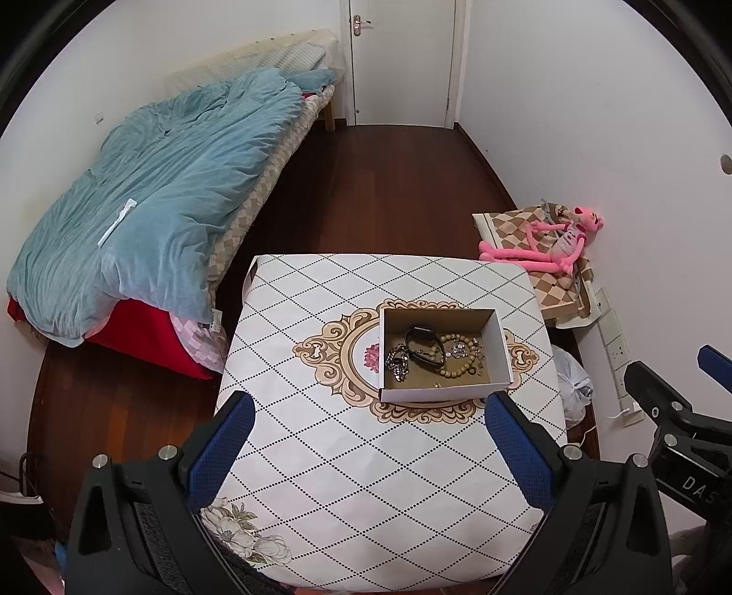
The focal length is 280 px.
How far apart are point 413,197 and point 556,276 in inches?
34.46

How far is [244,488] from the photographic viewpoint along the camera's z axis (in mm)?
318

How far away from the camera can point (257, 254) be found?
118.9cm

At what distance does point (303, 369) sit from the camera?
1.399ft

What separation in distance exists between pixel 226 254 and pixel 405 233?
0.846 m

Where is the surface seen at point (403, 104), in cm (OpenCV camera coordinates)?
(29.9, -173.6, 188.3)

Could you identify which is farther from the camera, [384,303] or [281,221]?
[281,221]

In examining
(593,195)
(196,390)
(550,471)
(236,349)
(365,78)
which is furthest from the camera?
(365,78)

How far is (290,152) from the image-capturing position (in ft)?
3.156

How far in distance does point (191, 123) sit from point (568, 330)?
2.107 metres

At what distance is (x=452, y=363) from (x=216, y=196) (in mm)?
612

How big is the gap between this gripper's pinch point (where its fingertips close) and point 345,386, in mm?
293

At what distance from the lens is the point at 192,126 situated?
1.038 m

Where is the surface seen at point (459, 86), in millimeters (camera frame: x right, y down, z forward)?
(752, -1856, 1681)

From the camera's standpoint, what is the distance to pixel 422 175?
1.546m

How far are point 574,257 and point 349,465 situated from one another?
841 mm

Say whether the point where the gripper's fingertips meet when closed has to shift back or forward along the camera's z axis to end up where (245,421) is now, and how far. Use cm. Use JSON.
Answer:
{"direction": "back", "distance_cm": 2.9}

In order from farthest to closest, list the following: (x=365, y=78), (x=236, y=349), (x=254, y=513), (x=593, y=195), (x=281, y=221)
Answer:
(x=365, y=78) > (x=281, y=221) > (x=593, y=195) > (x=236, y=349) > (x=254, y=513)

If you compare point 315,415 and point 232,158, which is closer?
point 315,415

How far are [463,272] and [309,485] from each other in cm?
46.2

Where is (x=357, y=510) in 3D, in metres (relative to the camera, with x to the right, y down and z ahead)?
(-0.014, 0.268, 0.309)

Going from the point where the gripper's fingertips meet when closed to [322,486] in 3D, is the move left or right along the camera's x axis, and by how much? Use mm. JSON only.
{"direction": "left", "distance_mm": 63}

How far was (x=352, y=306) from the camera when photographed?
490mm

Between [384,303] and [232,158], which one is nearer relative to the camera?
[384,303]

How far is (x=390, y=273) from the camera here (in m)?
0.528

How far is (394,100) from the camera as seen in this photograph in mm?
1853

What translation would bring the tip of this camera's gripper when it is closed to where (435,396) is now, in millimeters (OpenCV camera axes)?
(92, 82, 233)
